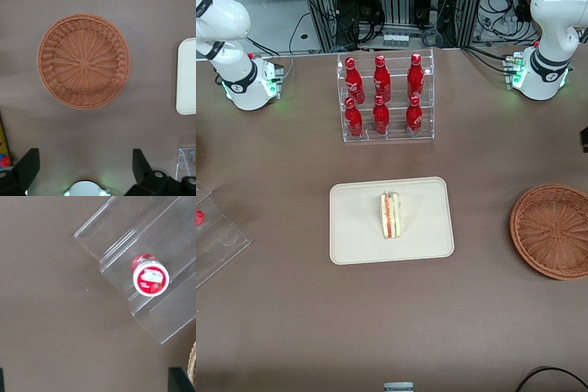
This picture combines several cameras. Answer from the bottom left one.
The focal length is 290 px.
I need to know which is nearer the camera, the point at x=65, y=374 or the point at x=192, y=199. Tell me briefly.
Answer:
Pretty sure it's the point at x=192, y=199.
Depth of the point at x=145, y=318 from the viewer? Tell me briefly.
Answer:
Around 612mm.
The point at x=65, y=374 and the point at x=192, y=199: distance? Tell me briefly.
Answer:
480mm
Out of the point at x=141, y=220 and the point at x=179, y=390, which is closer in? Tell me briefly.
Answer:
The nearer one is the point at x=179, y=390.
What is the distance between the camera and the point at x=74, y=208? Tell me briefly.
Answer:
That's 566mm.
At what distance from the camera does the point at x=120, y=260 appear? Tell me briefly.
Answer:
Roughly 578mm.
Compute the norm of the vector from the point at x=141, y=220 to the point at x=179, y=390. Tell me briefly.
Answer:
Approximately 486mm.
